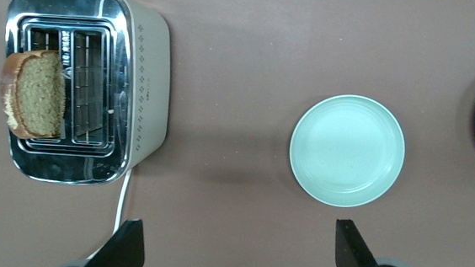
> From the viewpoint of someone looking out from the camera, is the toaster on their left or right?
left
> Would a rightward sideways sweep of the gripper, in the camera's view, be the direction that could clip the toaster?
no
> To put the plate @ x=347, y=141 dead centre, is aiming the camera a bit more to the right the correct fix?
yes
